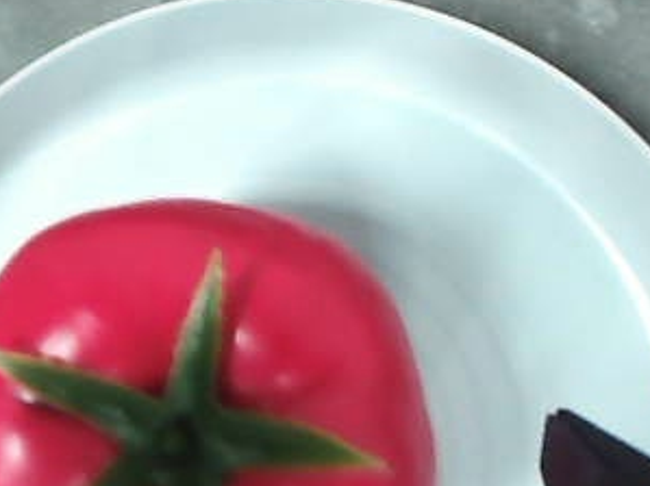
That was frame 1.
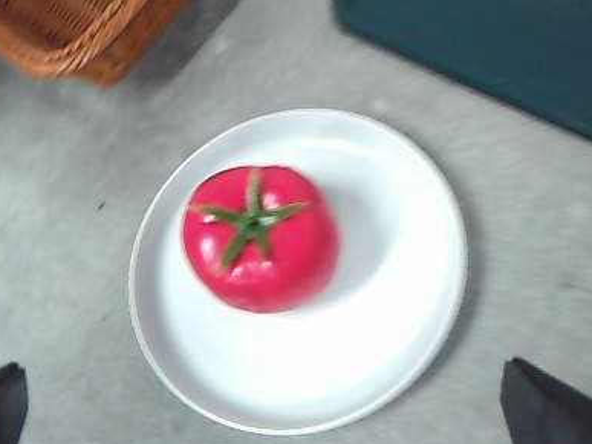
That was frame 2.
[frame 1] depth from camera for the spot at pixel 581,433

12 cm

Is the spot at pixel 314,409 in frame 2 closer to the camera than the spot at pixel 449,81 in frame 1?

no

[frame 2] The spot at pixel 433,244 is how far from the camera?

37 cm

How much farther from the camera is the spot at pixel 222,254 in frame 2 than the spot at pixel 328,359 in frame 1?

18 cm

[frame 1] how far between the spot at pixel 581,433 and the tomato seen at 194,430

5 cm

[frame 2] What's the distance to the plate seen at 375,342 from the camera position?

36 cm

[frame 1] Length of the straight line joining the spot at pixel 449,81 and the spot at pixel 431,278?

4 cm

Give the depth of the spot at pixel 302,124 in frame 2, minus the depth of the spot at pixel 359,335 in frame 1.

25 cm

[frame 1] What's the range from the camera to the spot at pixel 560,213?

20 cm

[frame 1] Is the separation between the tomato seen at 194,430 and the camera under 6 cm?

no

